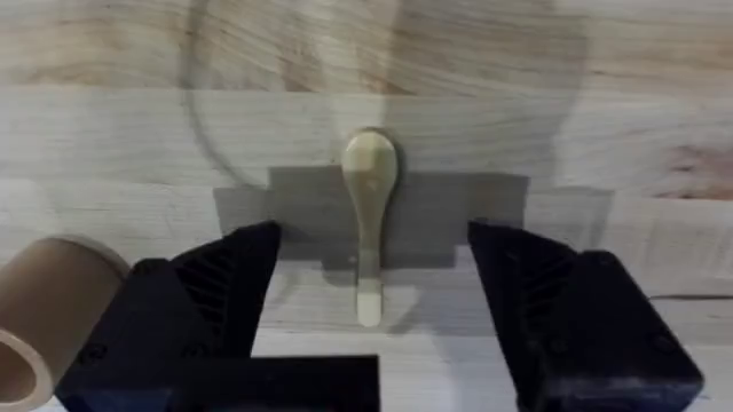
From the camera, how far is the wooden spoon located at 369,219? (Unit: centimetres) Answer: Approx. 20.0 centimetres
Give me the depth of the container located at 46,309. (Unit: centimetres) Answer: Approx. 18.5 centimetres
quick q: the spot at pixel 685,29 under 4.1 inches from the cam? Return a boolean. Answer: False
